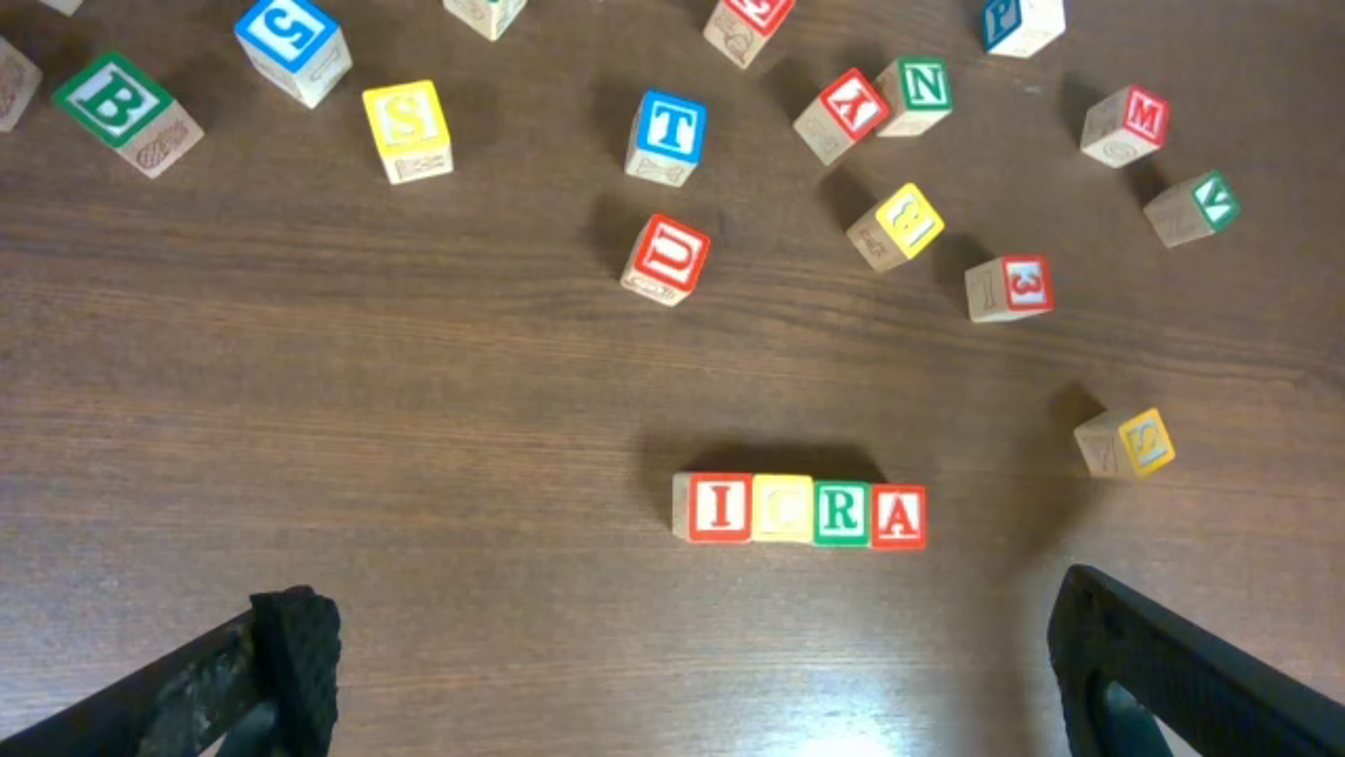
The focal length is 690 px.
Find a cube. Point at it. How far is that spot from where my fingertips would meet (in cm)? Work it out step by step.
Where the fingertips would meet: at (666, 621), depth ≈ 9.5 cm
Cube: at (408, 125), depth ≈ 29.4 cm
Ahead = object depth − fingertip depth = 29.4 − 9.5 = 19.9 cm
Right of the fingertips ≈ -11.3 cm
Down from the fingertips ≈ -14.4 cm
Distance = √(ahead² + right² + down²) = √(19.9² + (-11.3)² + (-14.4)²) = 27.0 cm
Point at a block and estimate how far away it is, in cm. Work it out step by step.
Position in the image: (110, 97)
Opposite edges: (105, 144), (154, 83)
Size in pixels = √((154 − 105)² + (144 − 83)²) = 78 px
Actual size ≈ 3.0 cm
Distance from the camera = focal length × actual size ÷ size in pixels = 690 × 3.0 ÷ 78 = 26.5 cm
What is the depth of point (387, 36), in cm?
32.5
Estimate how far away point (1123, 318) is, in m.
0.420
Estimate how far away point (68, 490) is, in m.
0.274
